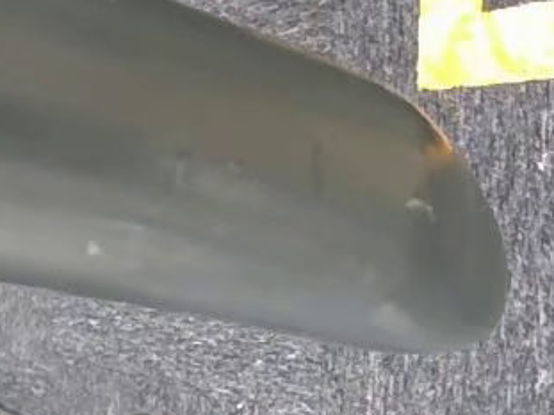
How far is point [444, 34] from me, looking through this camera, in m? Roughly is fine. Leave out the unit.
0.72
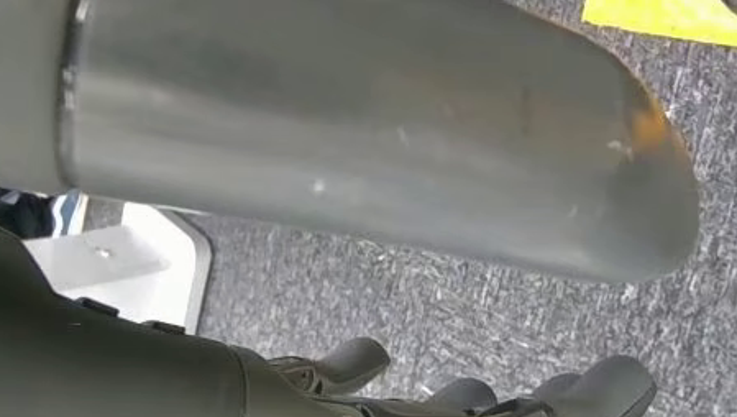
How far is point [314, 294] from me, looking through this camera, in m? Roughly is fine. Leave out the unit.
1.05
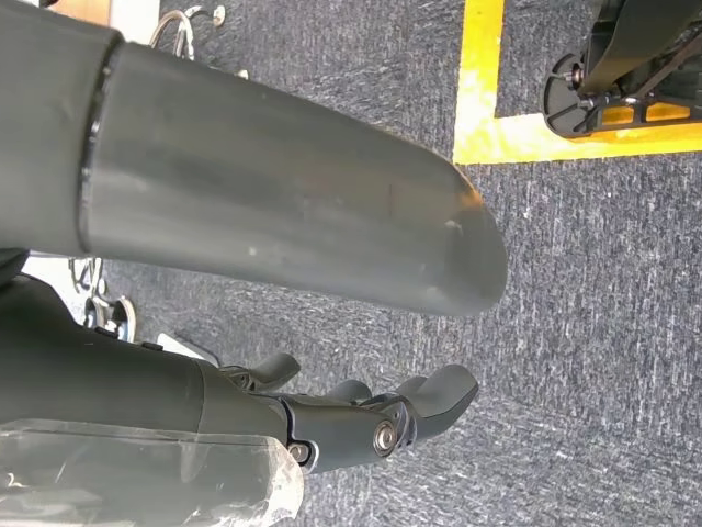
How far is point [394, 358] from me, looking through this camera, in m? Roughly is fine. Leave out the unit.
0.80
